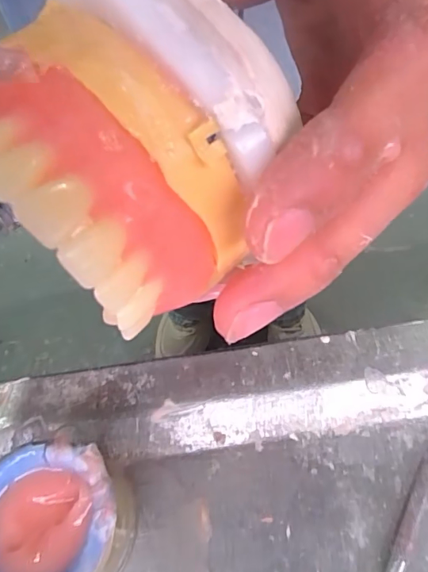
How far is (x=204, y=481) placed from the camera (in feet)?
0.573

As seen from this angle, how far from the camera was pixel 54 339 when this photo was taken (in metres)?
1.058

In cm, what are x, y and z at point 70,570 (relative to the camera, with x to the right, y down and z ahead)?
(-3.9, 7.7, 13.9)

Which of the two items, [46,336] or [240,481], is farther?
[46,336]

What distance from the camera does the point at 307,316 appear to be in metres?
0.951

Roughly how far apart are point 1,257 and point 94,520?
1.150 metres

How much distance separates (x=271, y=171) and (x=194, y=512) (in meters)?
0.139

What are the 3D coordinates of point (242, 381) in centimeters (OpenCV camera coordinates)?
(1.2, 3.6, 18.2)

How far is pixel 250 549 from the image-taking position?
163 mm

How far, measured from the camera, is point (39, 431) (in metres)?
0.186

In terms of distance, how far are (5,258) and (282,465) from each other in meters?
1.139

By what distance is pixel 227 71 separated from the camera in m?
0.068

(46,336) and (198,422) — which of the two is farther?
(46,336)

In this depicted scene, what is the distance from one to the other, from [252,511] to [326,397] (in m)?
0.047

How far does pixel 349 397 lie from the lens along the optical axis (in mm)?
175

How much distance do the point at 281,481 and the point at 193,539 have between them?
0.116 feet

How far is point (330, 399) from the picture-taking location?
0.576 ft

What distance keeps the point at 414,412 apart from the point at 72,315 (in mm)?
978

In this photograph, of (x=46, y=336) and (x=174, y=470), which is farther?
(x=46, y=336)

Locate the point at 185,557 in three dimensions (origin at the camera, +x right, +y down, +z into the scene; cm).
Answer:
(-0.8, 9.0, 16.5)

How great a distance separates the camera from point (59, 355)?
3.448 feet
